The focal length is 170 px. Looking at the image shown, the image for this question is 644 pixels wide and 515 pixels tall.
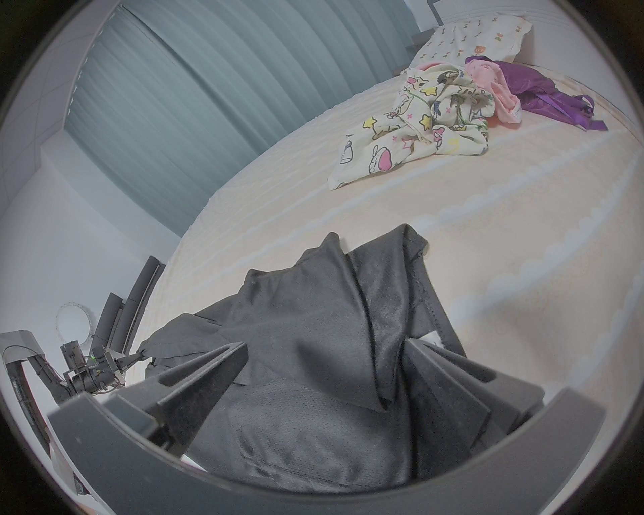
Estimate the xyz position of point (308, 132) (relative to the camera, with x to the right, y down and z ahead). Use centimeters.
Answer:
(-5.7, -54.6, 65.5)

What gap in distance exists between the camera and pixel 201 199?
1.64m

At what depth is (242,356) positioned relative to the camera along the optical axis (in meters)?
0.08

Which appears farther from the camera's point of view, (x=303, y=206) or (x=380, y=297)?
(x=303, y=206)

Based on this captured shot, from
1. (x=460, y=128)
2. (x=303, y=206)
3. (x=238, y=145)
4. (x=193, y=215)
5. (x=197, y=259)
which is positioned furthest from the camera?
(x=193, y=215)

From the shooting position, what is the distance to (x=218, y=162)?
135.7cm

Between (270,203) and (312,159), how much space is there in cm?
15.5

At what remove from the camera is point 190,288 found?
1.223 ft

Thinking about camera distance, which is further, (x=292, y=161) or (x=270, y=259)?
(x=292, y=161)

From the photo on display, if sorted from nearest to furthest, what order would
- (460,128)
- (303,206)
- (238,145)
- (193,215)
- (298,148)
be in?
(460,128), (303,206), (298,148), (238,145), (193,215)

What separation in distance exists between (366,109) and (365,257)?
0.59 meters

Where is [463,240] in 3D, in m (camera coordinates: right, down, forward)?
(0.111, -0.013, 0.113)

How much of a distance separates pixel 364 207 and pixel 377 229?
0.04 meters

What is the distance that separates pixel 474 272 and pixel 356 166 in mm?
190

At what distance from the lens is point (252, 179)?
63.7 centimetres

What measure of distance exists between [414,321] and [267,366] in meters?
0.12

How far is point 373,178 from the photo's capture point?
0.21 metres

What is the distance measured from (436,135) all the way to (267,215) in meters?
0.31

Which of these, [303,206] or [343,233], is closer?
[343,233]

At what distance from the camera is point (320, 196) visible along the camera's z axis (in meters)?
0.26

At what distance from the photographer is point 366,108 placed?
1.496 ft

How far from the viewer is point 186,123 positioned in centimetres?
102.2

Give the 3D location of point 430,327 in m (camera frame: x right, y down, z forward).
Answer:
(0.071, 0.045, 0.098)
